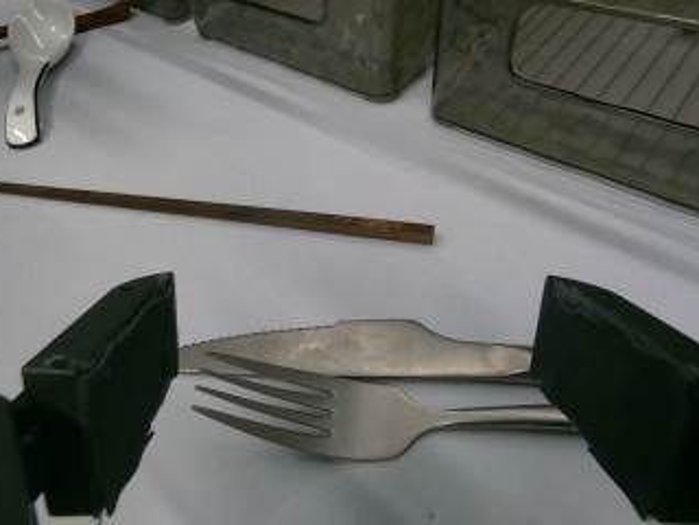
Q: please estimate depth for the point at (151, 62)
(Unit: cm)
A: about 27.8 centimetres
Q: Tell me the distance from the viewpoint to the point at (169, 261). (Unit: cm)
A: about 17.9 centimetres
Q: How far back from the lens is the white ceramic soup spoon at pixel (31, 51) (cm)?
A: about 27.4 centimetres
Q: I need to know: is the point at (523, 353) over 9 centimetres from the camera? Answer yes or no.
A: yes
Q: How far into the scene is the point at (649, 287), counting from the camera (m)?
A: about 0.161 metres
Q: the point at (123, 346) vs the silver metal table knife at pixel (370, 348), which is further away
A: the silver metal table knife at pixel (370, 348)
